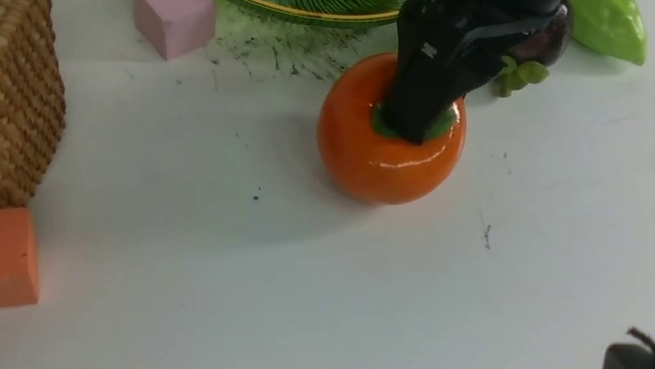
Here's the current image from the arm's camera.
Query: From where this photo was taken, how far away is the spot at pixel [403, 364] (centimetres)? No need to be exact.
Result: roughly 40 cm
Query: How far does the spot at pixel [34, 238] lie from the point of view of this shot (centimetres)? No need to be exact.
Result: roughly 37 cm
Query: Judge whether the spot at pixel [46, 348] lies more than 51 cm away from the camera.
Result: no
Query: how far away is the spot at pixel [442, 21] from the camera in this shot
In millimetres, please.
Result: roughly 342 mm
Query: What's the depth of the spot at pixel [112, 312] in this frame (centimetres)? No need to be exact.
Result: roughly 38 cm
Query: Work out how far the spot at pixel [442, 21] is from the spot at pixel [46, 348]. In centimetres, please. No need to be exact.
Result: roughly 24 cm
